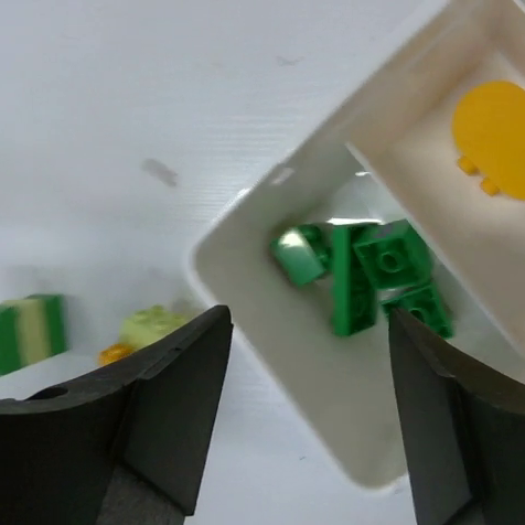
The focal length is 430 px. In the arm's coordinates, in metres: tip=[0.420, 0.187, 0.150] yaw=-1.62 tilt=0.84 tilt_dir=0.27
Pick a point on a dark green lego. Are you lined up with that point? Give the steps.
Dark green lego: at (393, 253)
Where the gripper would land if it went straight down: (372, 283)
Error right in the picture ≈ 0.012 m
Error up in the picture ≈ 0.017 m
Picture right, in the arm's axes = (cos(yaw), sin(yaw)) = (cos(-1.62), sin(-1.62)) = (-0.049, -0.999)
Picture up, in the arm's axes = (-sin(yaw), cos(yaw)) = (0.999, -0.049)
Move = error right * picture right + error up * picture up = 0.012 * (-0.049, -0.999) + 0.017 * (0.999, -0.049) = (0.016, -0.013) m
New position = tip + move = (0.420, 0.187) + (0.016, -0.013) = (0.436, 0.174) m
Distance to move = sqrt(0.016^2 + (-0.013)^2) = 0.021 m
Lined up (within 0.02 m)? 0.021 >= 0.02, so no
